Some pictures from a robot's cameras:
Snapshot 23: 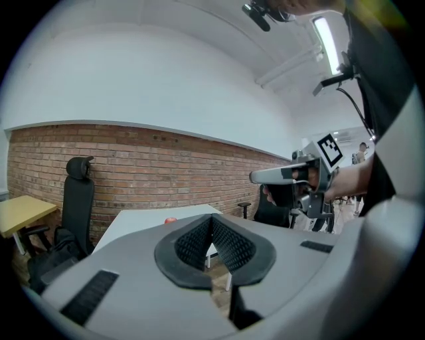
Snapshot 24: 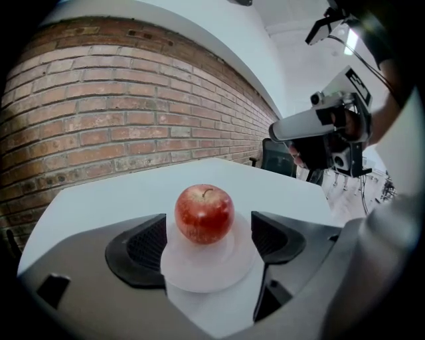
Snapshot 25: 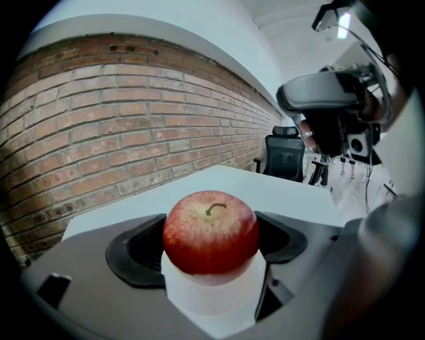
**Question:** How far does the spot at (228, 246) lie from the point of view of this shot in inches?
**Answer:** About 2.4 inches.

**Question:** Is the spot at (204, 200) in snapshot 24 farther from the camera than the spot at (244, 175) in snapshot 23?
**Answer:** Nope.

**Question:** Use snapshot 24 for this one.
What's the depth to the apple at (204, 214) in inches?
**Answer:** About 3.7 inches.

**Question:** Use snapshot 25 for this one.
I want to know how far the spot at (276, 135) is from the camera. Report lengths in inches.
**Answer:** About 44.6 inches.

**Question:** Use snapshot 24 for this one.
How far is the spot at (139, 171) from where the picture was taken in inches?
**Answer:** About 13.9 inches.

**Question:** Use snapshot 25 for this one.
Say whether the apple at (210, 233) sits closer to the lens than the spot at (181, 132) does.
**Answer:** Yep.

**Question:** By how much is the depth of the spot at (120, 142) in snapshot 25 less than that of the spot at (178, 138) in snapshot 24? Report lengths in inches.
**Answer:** 7.0 inches.

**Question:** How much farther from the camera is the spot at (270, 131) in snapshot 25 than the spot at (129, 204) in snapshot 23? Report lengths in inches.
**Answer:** 34.4 inches.

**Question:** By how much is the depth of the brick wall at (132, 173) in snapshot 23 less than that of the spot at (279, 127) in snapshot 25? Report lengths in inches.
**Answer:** 17.8 inches.

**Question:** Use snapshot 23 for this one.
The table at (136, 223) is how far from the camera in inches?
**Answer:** About 19.1 inches.

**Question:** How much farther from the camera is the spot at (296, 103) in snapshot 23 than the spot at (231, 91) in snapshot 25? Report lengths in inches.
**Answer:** 58.8 inches.

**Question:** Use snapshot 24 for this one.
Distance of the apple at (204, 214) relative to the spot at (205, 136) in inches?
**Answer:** About 20.8 inches.

